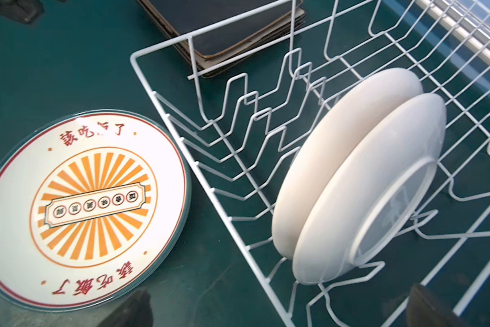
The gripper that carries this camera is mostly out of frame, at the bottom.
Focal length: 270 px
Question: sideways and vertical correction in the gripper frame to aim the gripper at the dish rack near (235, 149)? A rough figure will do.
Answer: 5 cm left / 7 cm down

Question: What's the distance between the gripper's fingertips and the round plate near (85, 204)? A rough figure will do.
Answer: 30 cm

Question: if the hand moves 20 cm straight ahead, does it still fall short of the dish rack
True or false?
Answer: True

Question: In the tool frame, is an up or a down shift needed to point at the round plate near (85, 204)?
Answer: Down

